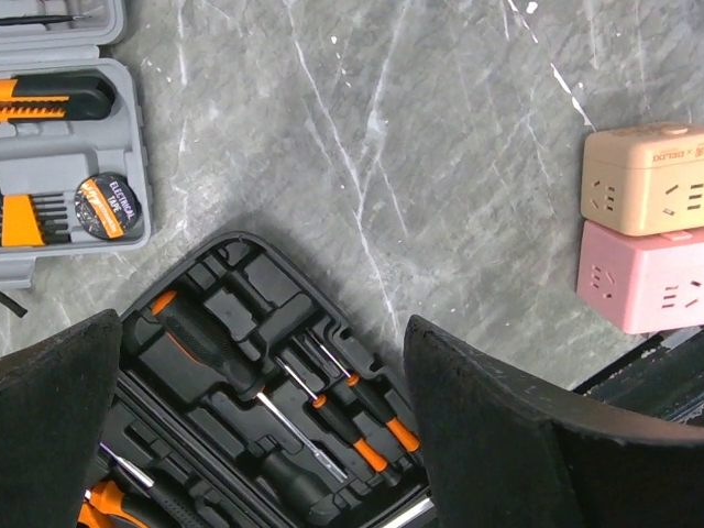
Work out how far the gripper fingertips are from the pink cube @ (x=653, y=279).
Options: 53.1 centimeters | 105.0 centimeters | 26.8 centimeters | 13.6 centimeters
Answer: 26.8 centimeters
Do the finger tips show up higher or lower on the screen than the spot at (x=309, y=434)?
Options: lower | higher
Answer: higher
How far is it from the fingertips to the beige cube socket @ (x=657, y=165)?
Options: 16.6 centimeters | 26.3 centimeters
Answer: 26.3 centimeters
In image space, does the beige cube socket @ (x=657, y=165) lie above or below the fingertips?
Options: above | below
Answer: above
